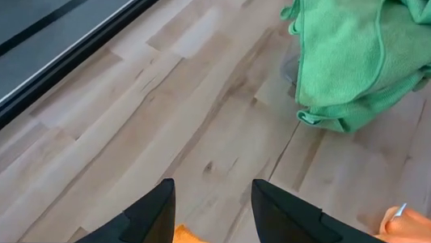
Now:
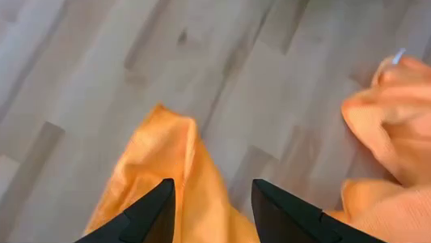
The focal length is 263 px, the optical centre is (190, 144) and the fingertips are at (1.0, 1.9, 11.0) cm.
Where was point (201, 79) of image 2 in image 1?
[221, 206]
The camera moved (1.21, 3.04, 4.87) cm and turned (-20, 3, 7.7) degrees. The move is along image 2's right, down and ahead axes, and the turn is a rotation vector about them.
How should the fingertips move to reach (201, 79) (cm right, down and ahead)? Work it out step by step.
In image 1: (221, 206)
Lens distortion: small
Without the rotation = (221, 206) rotated by (20, -3, -7.7) degrees = (208, 109)
Shift in y = 109 − 79 = 30 px
Pixels from centre = 109 − 144 = -35 px
Depth = (focal length × move down − pixels from centre × move ahead) / shift = (263 × 3.04 − (-35) × 4.87) / 30 = (799.52 − (-170.45)) / 30 = 969.97 / 30 = 32.3 cm
Right of the camera = (x − centre x) × depth / focal length = (201 − 190) × 32.3 / 263 = 1.4 cm
Down from the camera = (y − centre y) × depth / focal length = (79 − 144) × 32.3 / 263 = -8.0 cm
From the fingertips = (right, down, depth) − fingertips = (1.4, -8.0, 32.3) − (1.0, 1.9, 11.0) = (0.4, -9.9, 21.3) cm
Between the fingers? no
